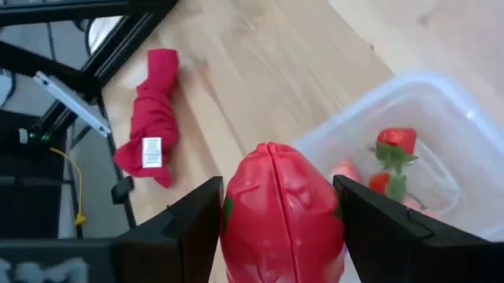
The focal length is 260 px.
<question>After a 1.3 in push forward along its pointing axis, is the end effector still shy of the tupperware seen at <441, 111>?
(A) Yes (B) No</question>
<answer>(A) Yes</answer>
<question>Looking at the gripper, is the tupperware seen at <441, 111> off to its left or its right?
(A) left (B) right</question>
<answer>(B) right</answer>
